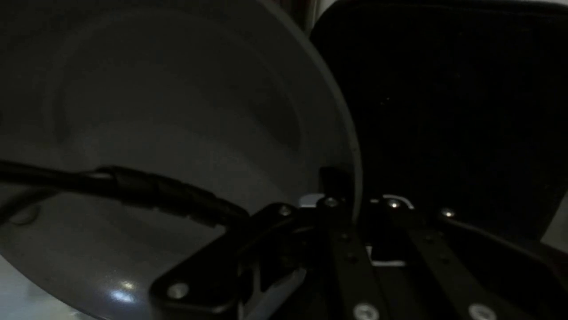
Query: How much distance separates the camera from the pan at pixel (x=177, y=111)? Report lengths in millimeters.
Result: Approx. 189 mm
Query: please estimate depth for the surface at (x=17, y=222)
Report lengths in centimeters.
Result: Approx. 19.4 cm
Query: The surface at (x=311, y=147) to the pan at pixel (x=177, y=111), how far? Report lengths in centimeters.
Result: Approx. 8.1 cm
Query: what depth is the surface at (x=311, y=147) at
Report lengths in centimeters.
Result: Approx. 17.8 cm
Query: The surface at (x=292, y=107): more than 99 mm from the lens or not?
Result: Yes
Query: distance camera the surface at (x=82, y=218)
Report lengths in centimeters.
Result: Approx. 21.1 cm
